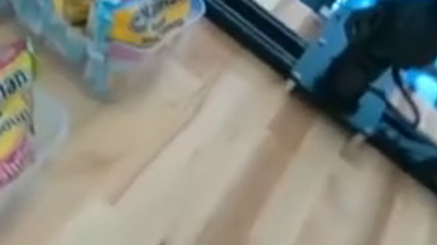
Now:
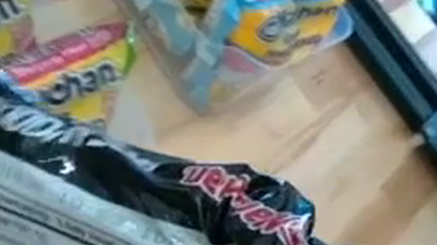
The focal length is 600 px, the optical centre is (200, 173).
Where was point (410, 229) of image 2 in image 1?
[299, 153]
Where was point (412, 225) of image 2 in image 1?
[300, 150]
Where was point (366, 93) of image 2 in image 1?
[239, 57]
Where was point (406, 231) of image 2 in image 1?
[296, 155]
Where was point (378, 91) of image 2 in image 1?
[251, 53]
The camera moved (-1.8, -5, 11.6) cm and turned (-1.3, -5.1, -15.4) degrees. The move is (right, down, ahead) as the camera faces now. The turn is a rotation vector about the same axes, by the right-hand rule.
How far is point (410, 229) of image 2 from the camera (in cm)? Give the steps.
Match in image 1: (299, 153)
Lens distortion: small
Corrected for the turn = (299, 153) rotated by (1.3, 5.1, 15.4) degrees = (358, 174)
Parallax in y = 174 - 229 = -55 px
Pixels from centre = 174 - 173 = 1 px
Depth = (focal length * move down - pixels from centre * move ahead) / parallax = (600 * (-5) - 1 * 11.6) / (-55) = (-3000 - 11.6) / (-55) = -3011.6 / (-55) = 54.8 cm
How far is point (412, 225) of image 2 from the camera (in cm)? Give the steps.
Match in image 1: (300, 150)
Lens distortion: small
Corrected for the turn = (300, 150) rotated by (1.3, 5.1, 15.4) degrees = (360, 171)
Parallax in y = 171 - 225 = -54 px
Pixels from centre = 171 - 173 = -2 px
Depth = (focal length * move down - pixels from centre * move ahead) / parallax = (600 * (-5) - (-2) * 11.6) / (-54) = (-3000 - (-23.2)) / (-54) = -2976.8 / (-54) = 55.1 cm
